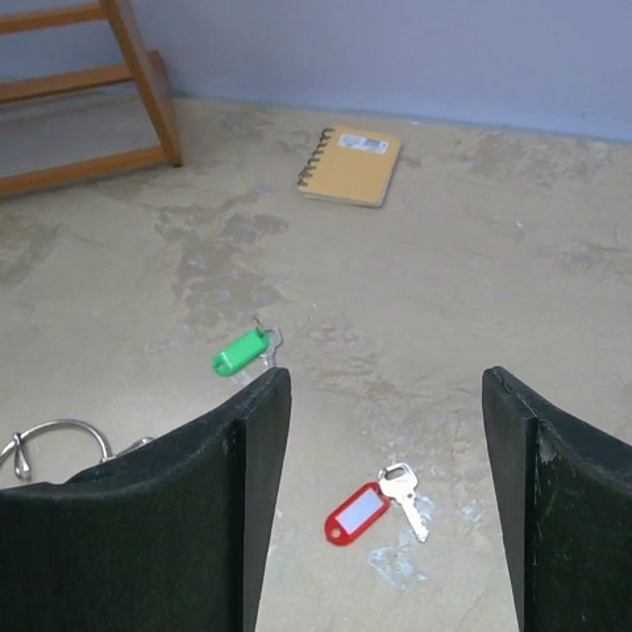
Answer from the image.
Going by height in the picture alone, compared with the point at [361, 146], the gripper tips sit lower.
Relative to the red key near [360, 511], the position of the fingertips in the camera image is higher.
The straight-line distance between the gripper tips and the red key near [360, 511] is 21.8 cm.
